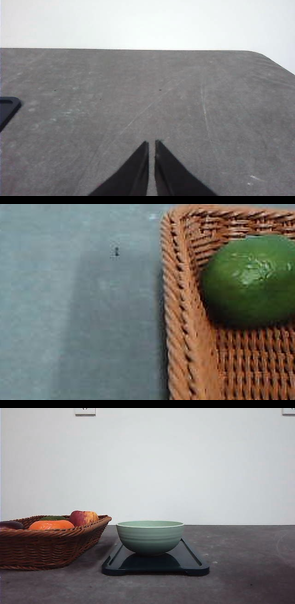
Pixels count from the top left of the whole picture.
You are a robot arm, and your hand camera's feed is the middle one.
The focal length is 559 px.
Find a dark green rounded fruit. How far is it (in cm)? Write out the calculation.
Position in the image: (257, 279)
Opposite edges: (245, 237), (272, 325)
Size in pixels = sqrt((272 - 245)**2 + (325 - 237)**2) = 92 px
Real size ~ 5.8 cm
Depth = focal length * real size / size in pixels = 559 * 5.8 / 92 = 35.2 cm
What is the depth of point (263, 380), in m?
0.322
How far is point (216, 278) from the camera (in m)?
0.339
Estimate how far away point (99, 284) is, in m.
0.421
